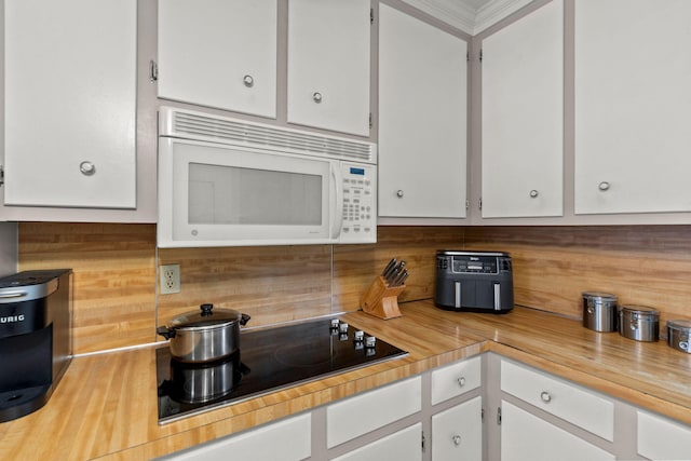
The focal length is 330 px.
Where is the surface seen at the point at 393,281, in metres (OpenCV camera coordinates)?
(0.23, 0.24, 1.57)

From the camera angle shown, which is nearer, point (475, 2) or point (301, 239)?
point (301, 239)

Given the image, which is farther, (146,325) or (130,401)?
(146,325)

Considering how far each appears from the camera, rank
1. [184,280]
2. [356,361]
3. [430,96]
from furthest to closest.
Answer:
[430,96] > [184,280] > [356,361]

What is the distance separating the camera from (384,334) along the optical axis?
53.2 inches

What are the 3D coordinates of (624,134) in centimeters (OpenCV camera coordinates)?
(98, -34, 116)

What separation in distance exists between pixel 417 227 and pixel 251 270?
99cm

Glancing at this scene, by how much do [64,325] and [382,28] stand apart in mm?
1585

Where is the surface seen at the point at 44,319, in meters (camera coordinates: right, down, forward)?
(-0.75, 0.22, 0.82)

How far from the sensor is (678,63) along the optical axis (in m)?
1.04

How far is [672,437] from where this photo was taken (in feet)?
2.81

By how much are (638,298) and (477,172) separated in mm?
860

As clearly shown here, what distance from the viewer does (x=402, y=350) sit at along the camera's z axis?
1169mm

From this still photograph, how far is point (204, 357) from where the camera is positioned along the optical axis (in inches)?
40.2

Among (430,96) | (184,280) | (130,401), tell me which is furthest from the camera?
(430,96)

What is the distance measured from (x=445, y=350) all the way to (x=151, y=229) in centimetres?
116

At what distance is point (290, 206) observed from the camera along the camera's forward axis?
1141 millimetres

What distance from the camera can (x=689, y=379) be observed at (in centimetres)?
96

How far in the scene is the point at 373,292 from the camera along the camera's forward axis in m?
1.61

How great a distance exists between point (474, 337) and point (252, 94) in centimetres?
123

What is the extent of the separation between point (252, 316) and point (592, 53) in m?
1.70

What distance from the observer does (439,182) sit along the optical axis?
1569 millimetres
